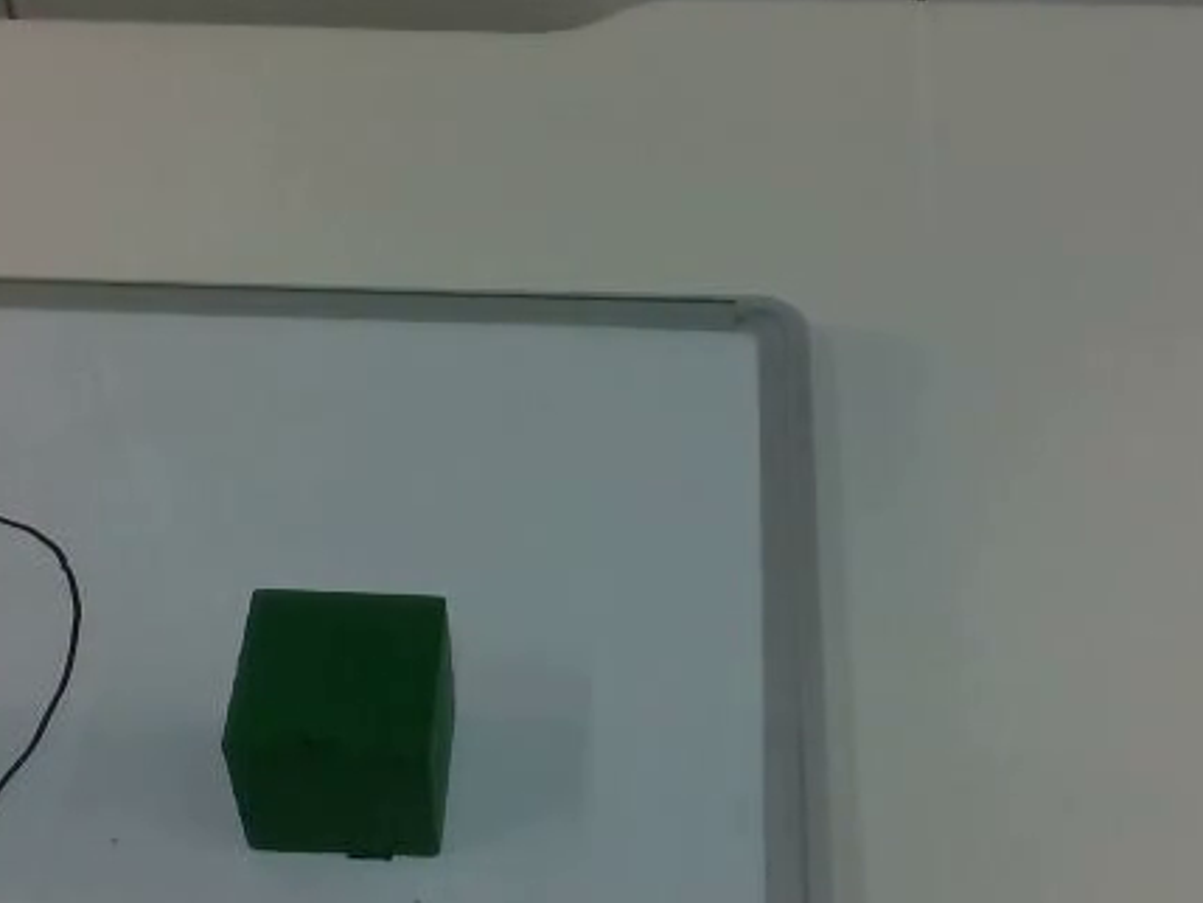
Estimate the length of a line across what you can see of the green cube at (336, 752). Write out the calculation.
Physical size ≈ 6.7 cm
Edges: (332, 855), (344, 591)
Apparent size = sqrt((344 - 332)^2 + (855 - 591)^2) = 264 px
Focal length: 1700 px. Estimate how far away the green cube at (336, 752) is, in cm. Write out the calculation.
Distance = focal length * physical size / apparent size = 1700 * 6.7 / 264 = 43.1 cm
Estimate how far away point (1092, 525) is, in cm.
51.0
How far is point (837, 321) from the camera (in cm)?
57.6
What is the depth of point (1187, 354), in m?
0.56
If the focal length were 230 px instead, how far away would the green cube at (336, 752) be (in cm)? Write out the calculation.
Distance = focal length * physical size / apparent size = 230 * 6.7 / 264 = 5.8 cm
